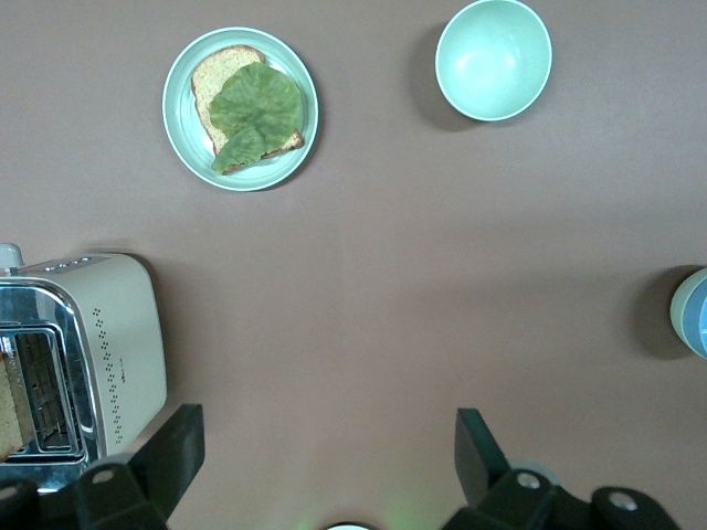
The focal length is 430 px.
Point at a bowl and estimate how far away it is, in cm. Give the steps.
Pixel: (494, 49)
Edges: (435, 60), (551, 60)
Apparent size = 551 - 435 = 116 px
True size ≈ 13.5 cm
Distance = focal length * true size / apparent size = 430 * 13.5 / 116 = 50.0 cm
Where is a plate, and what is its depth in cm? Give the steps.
Pixel: (190, 140)
Edges: (240, 28), (240, 190)
Apparent size = 190 - 28 = 162 px
True size ≈ 20.0 cm
Distance = focal length * true size / apparent size = 430 * 20.0 / 162 = 53.1 cm
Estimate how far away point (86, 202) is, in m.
0.597
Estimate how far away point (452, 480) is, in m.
0.668
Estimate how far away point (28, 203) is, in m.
0.599
